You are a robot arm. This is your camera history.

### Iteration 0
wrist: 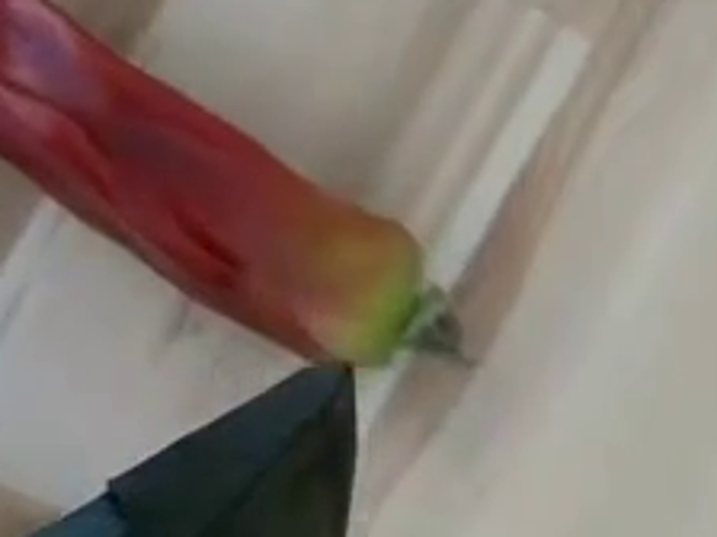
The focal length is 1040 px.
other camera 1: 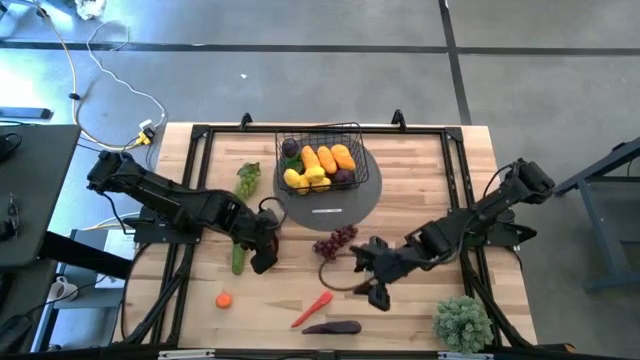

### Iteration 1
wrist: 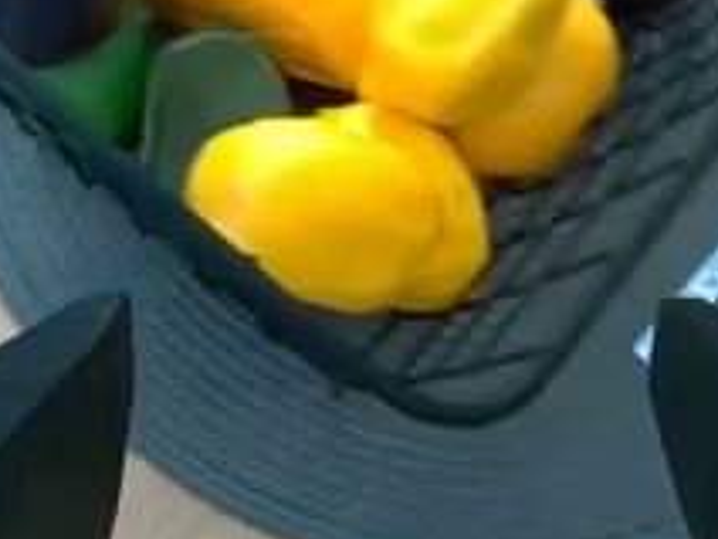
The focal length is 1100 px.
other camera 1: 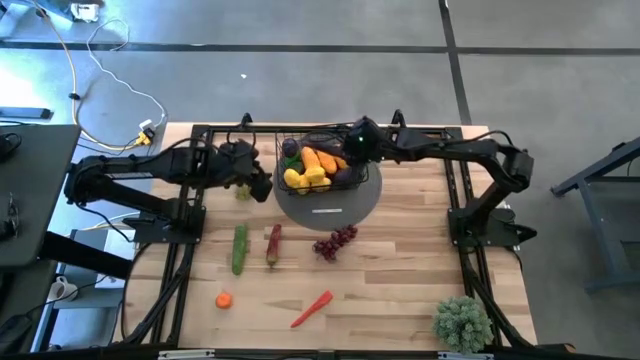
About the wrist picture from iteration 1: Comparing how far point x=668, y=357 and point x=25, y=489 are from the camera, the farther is point x=668, y=357.
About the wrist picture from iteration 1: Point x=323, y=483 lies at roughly 33.1 cm from the camera.

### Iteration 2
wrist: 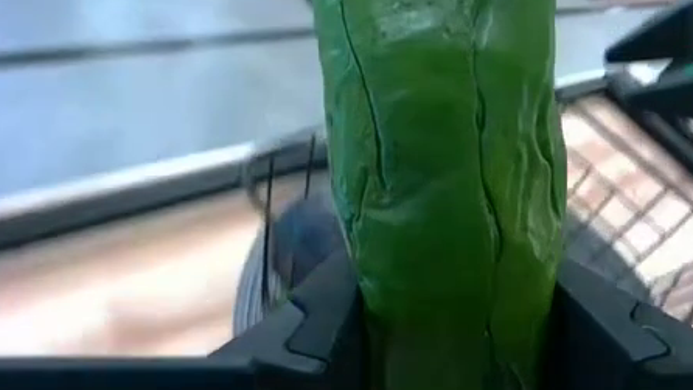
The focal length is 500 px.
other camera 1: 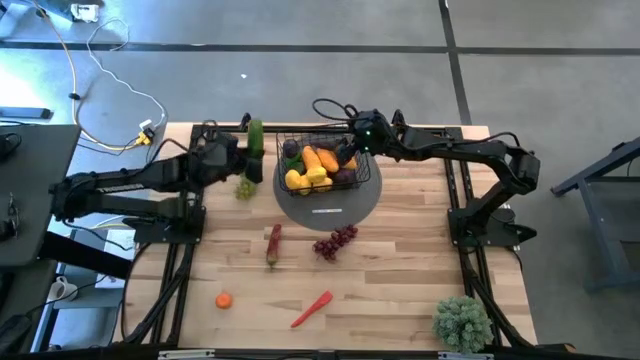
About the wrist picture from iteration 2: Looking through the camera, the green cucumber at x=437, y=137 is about 6.8 cm away.
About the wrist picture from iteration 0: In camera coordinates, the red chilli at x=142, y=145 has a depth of 20.2 cm.
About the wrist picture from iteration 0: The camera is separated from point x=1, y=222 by 23.1 cm.
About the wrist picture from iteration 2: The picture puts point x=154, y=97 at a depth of 159.5 cm.
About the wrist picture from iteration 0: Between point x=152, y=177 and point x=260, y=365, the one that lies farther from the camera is point x=260, y=365.
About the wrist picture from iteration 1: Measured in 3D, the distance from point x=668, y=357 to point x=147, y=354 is 24.9 cm.
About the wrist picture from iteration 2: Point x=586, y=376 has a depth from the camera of 6.9 cm.
